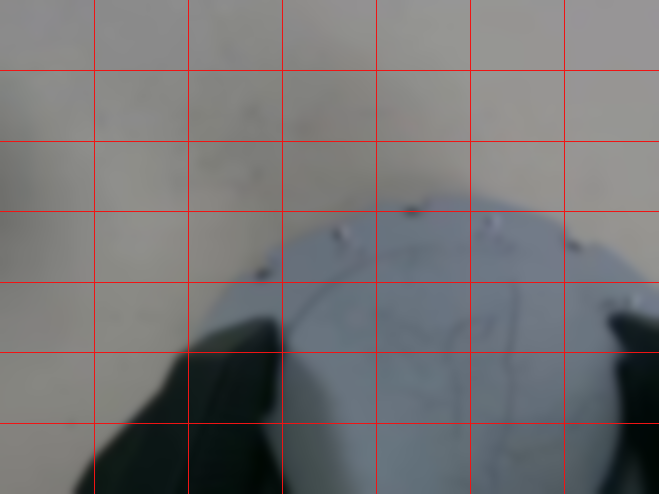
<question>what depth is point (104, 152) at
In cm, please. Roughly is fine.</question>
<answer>Somewhere near 16cm.</answer>
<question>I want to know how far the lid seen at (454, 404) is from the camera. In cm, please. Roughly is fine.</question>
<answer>It's roughly 9cm from the lens.</answer>
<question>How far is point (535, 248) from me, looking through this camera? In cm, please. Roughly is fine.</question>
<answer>I'd estimate 11cm.</answer>
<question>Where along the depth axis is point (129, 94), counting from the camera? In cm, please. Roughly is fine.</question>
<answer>The camera is 17cm from point (129, 94).</answer>
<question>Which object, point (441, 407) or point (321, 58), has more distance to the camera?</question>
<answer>That's point (321, 58).</answer>
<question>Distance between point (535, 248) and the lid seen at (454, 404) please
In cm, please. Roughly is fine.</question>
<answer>Approximately 4cm.</answer>
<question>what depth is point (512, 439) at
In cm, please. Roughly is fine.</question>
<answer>8cm or so.</answer>
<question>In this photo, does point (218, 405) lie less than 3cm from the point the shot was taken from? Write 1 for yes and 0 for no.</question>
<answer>0</answer>
